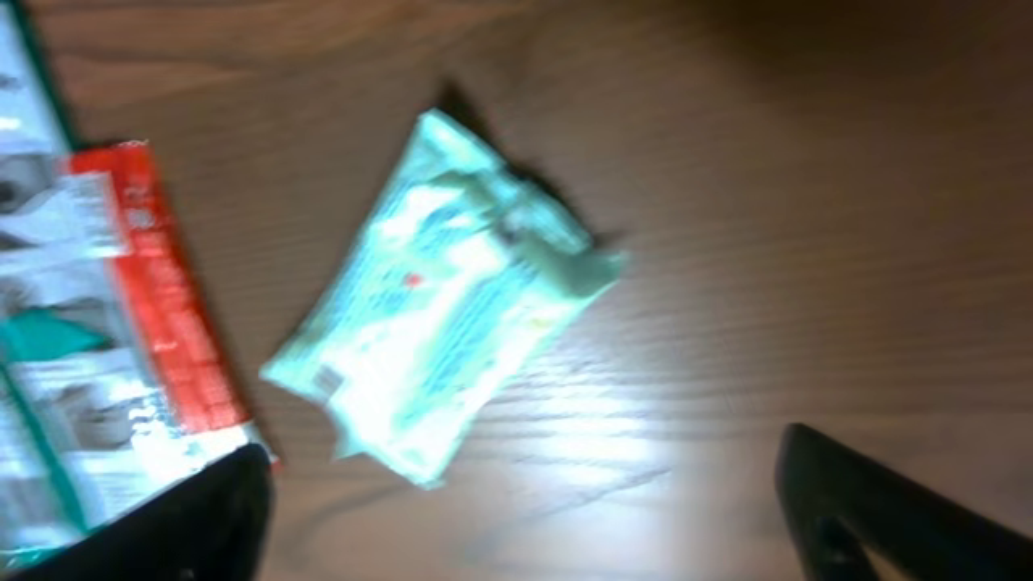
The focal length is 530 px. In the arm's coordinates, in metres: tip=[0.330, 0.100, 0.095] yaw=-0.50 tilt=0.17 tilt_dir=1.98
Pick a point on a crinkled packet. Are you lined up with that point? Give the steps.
Crinkled packet: at (475, 271)
Where the gripper would land: (551, 296)
Gap right in the image ≈ -0.028 m
Gap up in the image ≈ 0.007 m
Image right, in the arm's axes = (cos(yaw), sin(yaw)) = (cos(-0.50), sin(-0.50)) = (0.878, -0.479)
Image up, in the arm's axes = (-sin(yaw), cos(yaw)) = (0.479, 0.878)
Move = gap right × image right + gap up × image up = -0.028 × (0.878, -0.479) + 0.007 × (0.479, 0.878) = (-0.021, 0.020) m
Goal = tip + move = (0.330, 0.100) + (-0.021, 0.020) = (0.309, 0.120) m
Length of the move = √((-0.021)² + 0.020²) = 0.029 m
Lined up (within 0.02 m)? 0.029 ≥ 0.02, so no
